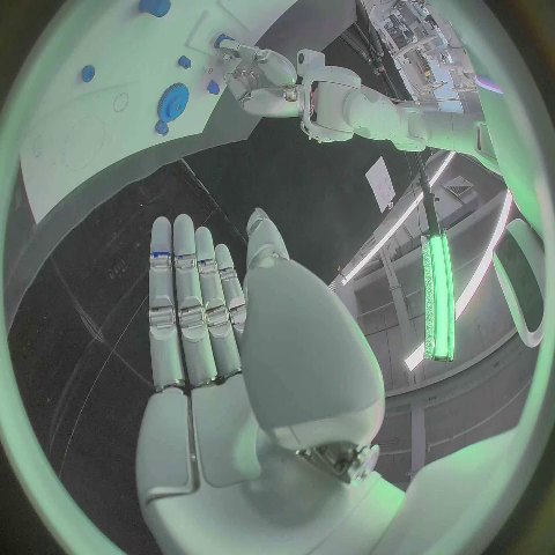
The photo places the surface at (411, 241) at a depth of 2655 millimetres.
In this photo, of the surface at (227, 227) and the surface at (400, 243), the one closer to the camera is the surface at (227, 227).
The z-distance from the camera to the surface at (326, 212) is 1045 millimetres.
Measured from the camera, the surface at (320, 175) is 952 millimetres away.
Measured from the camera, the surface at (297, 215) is 1041 millimetres away.
